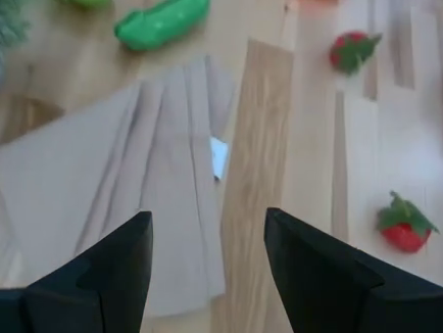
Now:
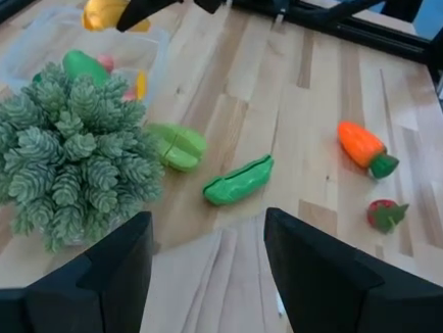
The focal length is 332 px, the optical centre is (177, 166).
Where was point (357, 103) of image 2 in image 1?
out of view
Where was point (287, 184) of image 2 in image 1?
[234, 19]
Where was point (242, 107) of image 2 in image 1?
out of view
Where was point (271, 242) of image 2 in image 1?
on the gripper
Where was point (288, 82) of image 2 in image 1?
out of view
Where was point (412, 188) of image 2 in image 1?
[387, 18]
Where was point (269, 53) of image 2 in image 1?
out of view
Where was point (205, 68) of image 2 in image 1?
out of view
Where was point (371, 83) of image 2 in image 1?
out of view
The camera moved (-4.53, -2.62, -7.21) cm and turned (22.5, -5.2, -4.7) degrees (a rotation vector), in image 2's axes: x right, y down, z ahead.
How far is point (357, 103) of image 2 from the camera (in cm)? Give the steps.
Match in image 1: out of view, so can't triangulate
Estimated depth ≈ 53.2 cm
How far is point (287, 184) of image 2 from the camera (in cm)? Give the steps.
Match in image 1: (234, 19)
Lens distortion: small
With the camera's turn undone = (234, 19) rotated by (-22.5, 5.2, 4.7) degrees = (266, 162)
Shift in y = 162 - 184 = -22 px
Pixels from centre = 162 - 166 = -4 px
Depth = (focal length × move down - pixels from centre × move ahead) / shift = (332 × (-2.62) - (-4) × (-7.21)) / (-22) = (-869.84 - 28.84) / (-22) = -898.68 / (-22) = 40.8 cm
